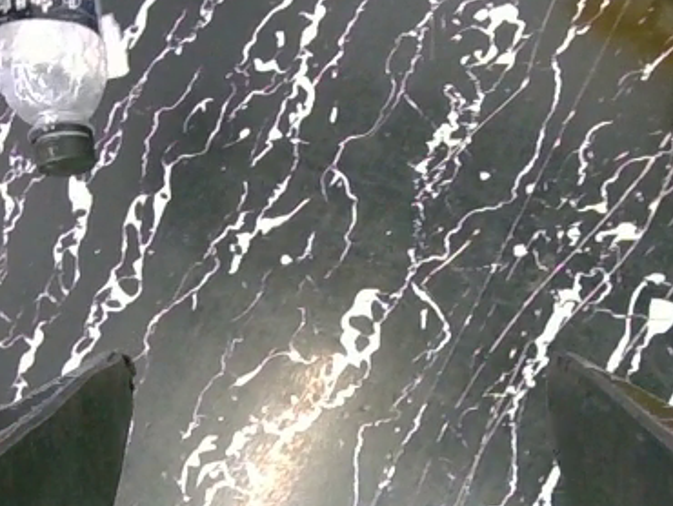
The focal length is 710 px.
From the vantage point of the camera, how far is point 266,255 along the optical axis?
43.3 cm

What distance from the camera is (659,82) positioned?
39.6 cm

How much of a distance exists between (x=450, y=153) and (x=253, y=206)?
12.4 cm

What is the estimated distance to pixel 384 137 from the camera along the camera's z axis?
1.419 ft

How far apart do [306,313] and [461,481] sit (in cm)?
12.8

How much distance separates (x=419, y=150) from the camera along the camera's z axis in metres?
0.424

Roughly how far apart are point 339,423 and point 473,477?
0.259 ft

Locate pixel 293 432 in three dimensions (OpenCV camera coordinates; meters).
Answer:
(-0.024, 0.102, 0.400)

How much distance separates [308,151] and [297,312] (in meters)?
0.100

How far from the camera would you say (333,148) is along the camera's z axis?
0.440 meters

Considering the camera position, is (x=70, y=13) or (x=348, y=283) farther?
(x=348, y=283)

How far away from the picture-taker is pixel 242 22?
0.483 m

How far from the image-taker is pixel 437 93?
43.0 cm

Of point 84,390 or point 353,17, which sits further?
point 353,17

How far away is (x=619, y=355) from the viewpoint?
36.4 cm

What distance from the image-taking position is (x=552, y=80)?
16.27 inches

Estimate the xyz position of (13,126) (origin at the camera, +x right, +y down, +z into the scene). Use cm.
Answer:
(-23.0, -9.0, 51.3)

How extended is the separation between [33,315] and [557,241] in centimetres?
33.2

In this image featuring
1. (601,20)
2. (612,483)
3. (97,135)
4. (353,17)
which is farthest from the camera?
(97,135)

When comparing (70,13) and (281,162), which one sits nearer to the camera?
(70,13)

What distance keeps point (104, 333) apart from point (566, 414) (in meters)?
0.371

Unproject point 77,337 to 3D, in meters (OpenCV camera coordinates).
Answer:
(-0.165, 0.054, 0.455)

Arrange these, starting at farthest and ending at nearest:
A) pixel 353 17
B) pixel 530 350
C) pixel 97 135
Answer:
pixel 97 135 → pixel 353 17 → pixel 530 350
